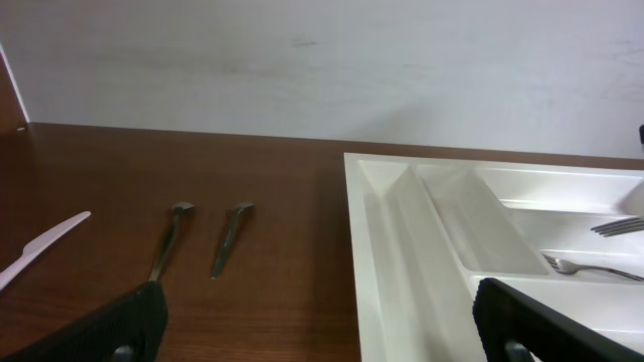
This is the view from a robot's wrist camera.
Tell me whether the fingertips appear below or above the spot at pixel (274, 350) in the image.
In the image, the fingertips are above the spot at pixel (274, 350).
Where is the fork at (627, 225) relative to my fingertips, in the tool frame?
Go 32.2 cm right, 12.1 cm down and 21.8 cm forward.
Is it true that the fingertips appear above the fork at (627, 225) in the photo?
No.
